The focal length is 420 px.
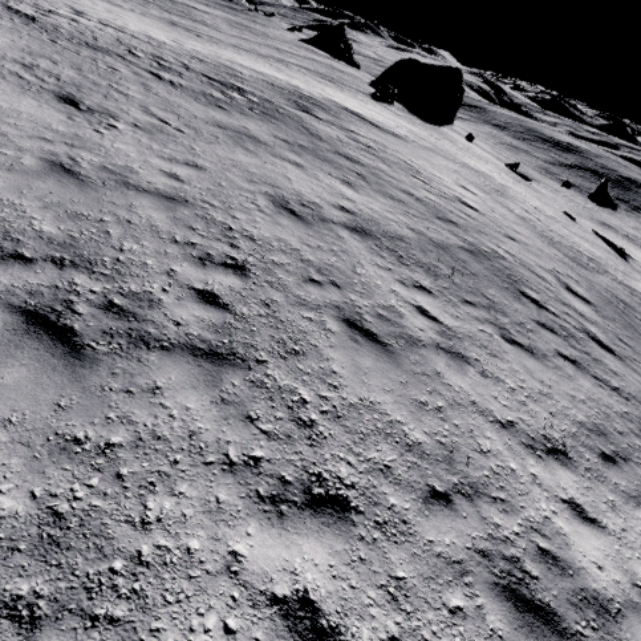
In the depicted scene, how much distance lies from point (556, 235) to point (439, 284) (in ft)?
45.5

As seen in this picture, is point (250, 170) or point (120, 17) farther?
point (120, 17)

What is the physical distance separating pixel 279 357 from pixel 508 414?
3.76 meters

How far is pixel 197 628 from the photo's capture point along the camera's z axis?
3149mm

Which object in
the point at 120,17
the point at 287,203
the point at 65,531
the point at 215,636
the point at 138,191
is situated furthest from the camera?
the point at 120,17

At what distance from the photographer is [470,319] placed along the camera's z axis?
29.2ft

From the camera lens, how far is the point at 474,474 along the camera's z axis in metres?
5.23

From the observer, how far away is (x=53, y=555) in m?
3.27

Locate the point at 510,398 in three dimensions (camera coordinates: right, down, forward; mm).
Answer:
(3221, 1313, 6953)

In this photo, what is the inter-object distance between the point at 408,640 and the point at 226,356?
3448 millimetres

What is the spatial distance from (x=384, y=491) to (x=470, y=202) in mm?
15575

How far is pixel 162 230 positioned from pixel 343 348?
3.57 metres

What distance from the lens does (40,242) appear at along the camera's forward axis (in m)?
5.96

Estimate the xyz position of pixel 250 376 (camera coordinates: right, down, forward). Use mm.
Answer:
(-829, 669, 5260)

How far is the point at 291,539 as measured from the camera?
12.7ft

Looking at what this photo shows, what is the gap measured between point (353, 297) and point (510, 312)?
4820mm

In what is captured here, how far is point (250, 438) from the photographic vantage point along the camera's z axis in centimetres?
456

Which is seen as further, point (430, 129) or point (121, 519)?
point (430, 129)

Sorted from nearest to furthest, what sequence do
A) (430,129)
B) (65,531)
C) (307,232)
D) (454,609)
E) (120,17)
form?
1. (65,531)
2. (454,609)
3. (307,232)
4. (120,17)
5. (430,129)

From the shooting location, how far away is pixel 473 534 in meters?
4.54

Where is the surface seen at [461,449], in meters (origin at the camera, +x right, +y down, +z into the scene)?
(1.87, 1.69, 5.49)

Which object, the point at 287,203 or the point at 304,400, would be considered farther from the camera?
the point at 287,203

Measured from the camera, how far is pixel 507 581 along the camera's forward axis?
4.24 meters
